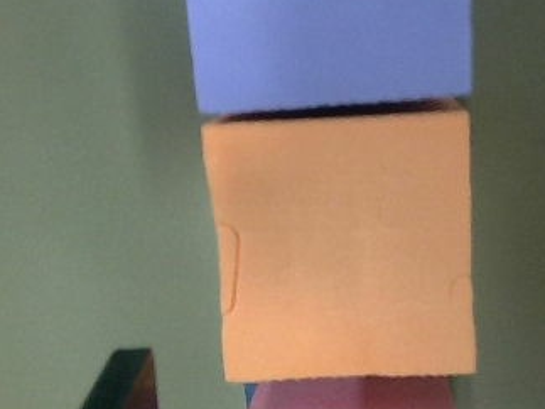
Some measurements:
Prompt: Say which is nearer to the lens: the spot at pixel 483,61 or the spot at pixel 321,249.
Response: the spot at pixel 321,249

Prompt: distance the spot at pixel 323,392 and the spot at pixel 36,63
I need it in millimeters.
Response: approx. 138 mm

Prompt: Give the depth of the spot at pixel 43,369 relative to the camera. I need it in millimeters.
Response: approx. 272 mm

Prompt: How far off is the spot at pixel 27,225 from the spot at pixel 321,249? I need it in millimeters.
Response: approx. 129 mm

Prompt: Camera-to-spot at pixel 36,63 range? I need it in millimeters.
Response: approx. 255 mm

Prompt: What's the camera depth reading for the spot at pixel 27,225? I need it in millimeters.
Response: approx. 264 mm

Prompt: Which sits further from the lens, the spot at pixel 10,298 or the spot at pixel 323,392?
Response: the spot at pixel 10,298

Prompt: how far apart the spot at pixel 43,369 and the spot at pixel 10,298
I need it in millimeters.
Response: approx. 26 mm

